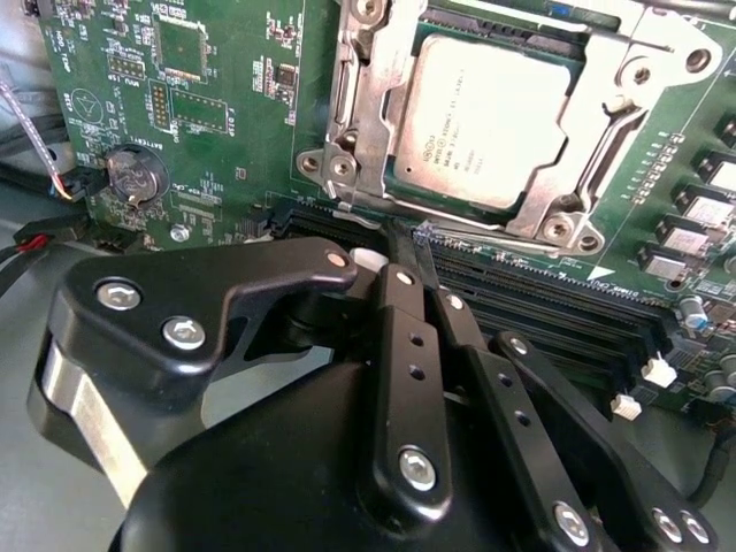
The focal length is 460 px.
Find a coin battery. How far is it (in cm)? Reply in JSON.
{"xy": [135, 175], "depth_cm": 16.6}
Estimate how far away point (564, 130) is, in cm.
12.0
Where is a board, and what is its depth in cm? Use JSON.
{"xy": [230, 114], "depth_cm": 14.9}
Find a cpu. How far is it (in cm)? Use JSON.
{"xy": [482, 114], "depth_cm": 12.2}
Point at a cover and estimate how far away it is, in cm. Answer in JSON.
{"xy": [366, 93], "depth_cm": 12.8}
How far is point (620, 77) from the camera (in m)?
0.111
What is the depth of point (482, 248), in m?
0.157
